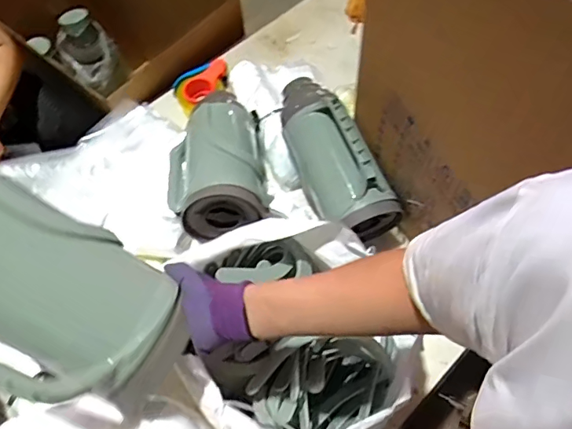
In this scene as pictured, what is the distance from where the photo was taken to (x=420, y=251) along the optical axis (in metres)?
0.422

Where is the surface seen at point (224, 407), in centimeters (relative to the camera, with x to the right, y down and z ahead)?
(-7.9, 24.8, 62.7)

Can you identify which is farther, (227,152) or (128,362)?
(227,152)

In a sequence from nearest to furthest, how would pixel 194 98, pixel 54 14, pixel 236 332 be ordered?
pixel 236 332
pixel 194 98
pixel 54 14

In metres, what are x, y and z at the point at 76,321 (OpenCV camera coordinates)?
(-0.239, 0.123, 0.565)

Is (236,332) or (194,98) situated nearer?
(236,332)

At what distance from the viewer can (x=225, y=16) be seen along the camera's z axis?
1.513m

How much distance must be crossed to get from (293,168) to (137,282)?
62.1cm

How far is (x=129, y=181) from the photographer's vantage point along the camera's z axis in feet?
3.949

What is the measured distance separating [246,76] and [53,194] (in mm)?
570

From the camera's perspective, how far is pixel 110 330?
57.2 cm

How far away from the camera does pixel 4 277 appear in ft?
1.753

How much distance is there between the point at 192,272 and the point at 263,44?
957mm

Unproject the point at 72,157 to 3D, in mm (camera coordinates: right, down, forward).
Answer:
(-491, -132, 1142)

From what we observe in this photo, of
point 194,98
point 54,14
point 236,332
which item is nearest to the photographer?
point 236,332

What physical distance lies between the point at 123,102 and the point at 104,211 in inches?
12.28

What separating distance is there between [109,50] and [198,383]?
1.534 metres

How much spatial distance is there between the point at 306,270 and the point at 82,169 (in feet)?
2.135

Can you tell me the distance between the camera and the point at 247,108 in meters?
1.225

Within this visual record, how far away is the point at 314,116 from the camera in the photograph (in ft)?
3.406

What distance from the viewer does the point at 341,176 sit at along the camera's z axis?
39.59 inches

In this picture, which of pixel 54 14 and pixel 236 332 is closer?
pixel 236 332

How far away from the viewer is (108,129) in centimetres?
120.9
